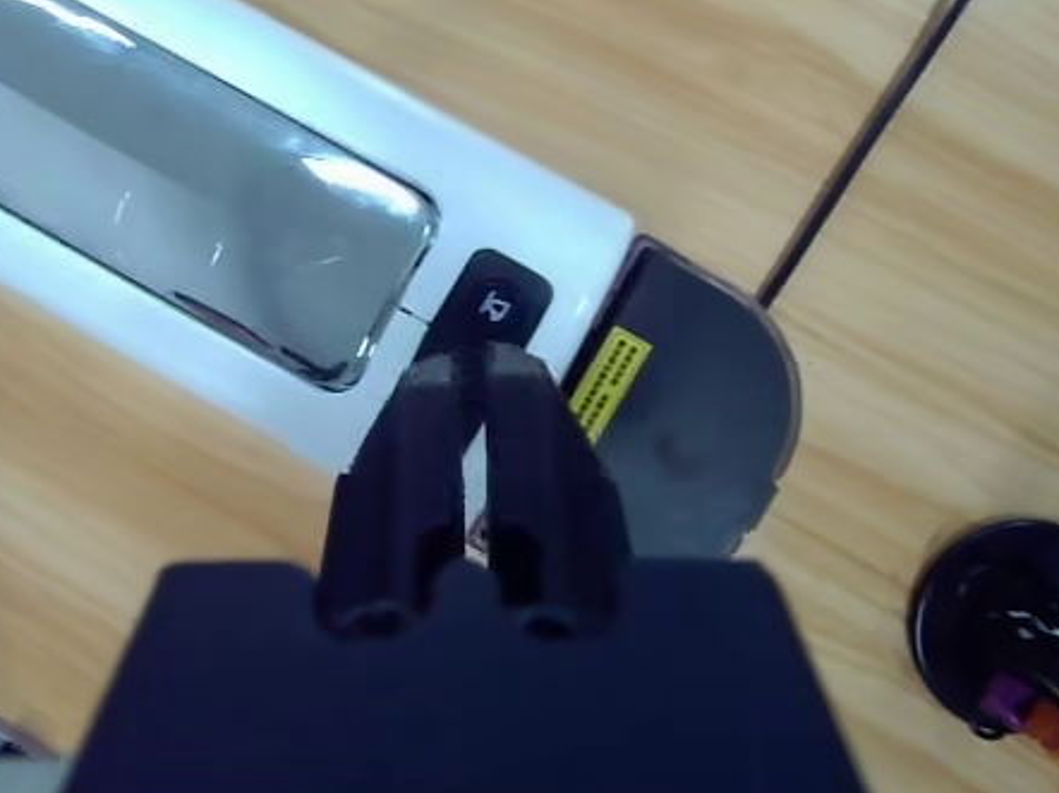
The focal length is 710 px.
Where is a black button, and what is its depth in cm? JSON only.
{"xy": [499, 300], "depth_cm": 15.4}
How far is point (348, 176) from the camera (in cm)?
15.7
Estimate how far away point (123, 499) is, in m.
0.392
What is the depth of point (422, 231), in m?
0.156
